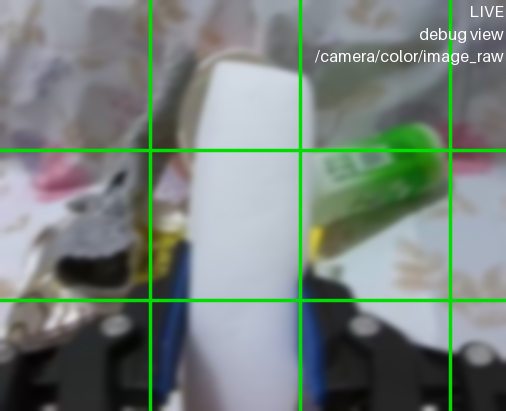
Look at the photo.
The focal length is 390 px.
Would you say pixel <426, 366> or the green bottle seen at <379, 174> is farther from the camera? the green bottle seen at <379, 174>
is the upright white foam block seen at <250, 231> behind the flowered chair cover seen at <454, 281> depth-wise no
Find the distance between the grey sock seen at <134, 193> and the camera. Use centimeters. 28.9 centimetres
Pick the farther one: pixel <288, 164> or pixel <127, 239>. pixel <127, 239>
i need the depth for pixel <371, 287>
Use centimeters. 29.0 centimetres
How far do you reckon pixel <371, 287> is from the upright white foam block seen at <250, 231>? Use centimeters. 21.4 centimetres
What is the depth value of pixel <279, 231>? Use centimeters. 10.9 centimetres
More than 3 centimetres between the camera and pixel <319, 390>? yes
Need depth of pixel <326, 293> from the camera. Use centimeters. 9.8 centimetres
